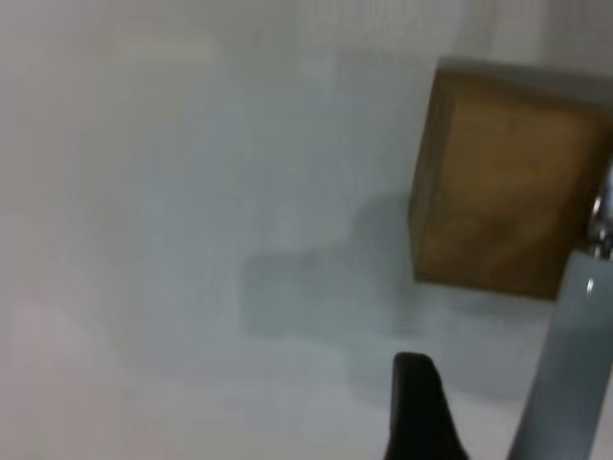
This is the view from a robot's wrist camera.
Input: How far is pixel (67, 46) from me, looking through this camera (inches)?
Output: 5.1 inches
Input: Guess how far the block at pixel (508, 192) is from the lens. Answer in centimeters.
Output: 10.4 centimeters
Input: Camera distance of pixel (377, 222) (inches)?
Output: 5.4 inches
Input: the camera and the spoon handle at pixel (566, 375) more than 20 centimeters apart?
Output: no
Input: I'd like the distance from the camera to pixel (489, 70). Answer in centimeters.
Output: 12.0 centimeters
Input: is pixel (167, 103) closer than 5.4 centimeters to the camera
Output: no
